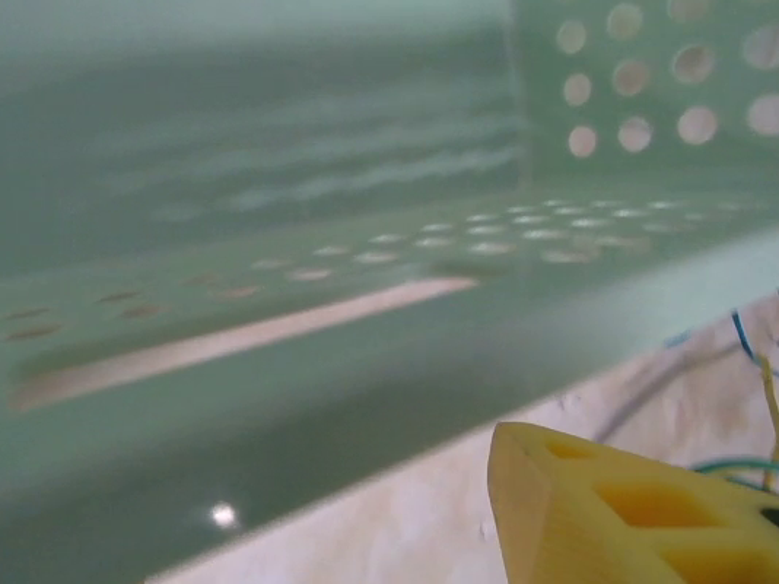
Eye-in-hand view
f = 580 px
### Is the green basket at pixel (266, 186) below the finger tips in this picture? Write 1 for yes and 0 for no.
0.

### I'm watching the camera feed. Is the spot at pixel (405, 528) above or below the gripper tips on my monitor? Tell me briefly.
In the picture, the spot at pixel (405, 528) is below the gripper tips.

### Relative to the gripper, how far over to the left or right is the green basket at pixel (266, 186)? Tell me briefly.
Close to 15 millimetres left.

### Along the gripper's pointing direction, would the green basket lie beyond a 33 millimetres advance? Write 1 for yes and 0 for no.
1

